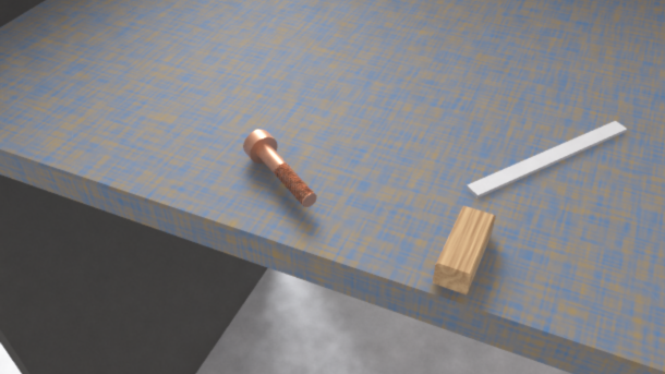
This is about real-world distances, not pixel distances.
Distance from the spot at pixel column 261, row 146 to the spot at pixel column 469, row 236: 166 millimeters
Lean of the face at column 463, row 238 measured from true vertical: 90°
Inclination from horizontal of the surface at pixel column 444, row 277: 90°
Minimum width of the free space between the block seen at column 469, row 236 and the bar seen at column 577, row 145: 30 millimeters
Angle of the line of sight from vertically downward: 47°
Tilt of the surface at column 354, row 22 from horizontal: 0°
